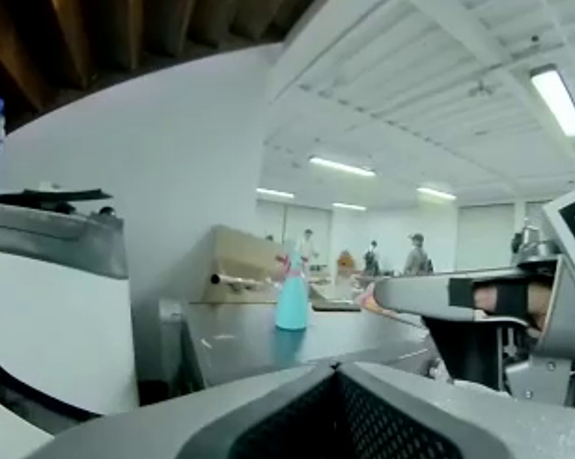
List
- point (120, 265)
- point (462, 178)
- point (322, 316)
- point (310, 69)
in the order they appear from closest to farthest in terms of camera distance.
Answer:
point (120, 265), point (322, 316), point (310, 69), point (462, 178)

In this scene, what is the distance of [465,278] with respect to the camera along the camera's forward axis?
0.149 meters

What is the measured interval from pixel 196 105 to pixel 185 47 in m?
0.390

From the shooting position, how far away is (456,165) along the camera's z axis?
3.910m

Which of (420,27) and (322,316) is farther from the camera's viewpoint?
(420,27)

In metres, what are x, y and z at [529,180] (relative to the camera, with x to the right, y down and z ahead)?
(4.153, -0.844, 3.730)

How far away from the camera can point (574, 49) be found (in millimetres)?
1004

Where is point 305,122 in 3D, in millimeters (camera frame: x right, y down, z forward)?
(208, -1408, 3525)

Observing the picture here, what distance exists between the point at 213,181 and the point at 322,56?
118.7 centimetres

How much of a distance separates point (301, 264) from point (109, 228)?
46.0 centimetres

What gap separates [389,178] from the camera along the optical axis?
15.348 ft

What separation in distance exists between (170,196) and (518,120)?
3416mm

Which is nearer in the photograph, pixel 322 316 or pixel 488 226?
pixel 322 316

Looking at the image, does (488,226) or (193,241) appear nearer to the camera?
(193,241)

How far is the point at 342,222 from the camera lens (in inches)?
223.82

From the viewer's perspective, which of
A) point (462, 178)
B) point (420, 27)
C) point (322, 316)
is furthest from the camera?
point (462, 178)

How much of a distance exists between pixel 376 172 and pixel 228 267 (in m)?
3.594

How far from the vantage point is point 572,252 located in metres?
0.105

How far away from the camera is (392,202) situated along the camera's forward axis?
5.000 meters

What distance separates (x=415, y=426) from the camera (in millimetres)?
59

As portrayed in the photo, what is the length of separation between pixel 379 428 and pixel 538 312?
0.128 m

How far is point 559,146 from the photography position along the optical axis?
246.7 centimetres

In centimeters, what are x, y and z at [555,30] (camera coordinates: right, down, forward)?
(180.6, -140.2, 113.9)
